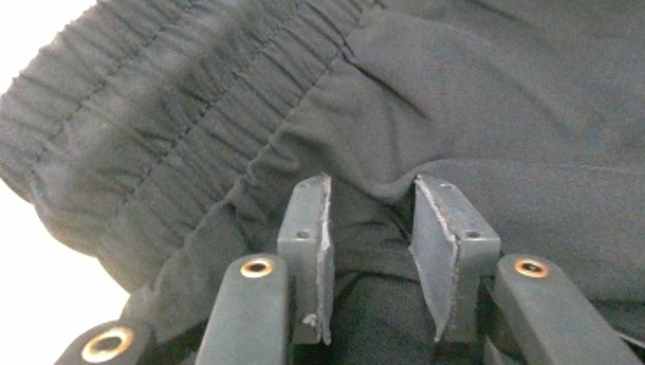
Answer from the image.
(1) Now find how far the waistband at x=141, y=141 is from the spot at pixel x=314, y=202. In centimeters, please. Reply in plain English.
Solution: About 4.8 centimeters.
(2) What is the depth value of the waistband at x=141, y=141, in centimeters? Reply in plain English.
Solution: It's 9.8 centimeters away.
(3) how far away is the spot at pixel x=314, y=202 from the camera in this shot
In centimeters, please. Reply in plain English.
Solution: Approximately 8.7 centimeters.
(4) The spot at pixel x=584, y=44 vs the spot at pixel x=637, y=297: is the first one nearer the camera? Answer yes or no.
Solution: No
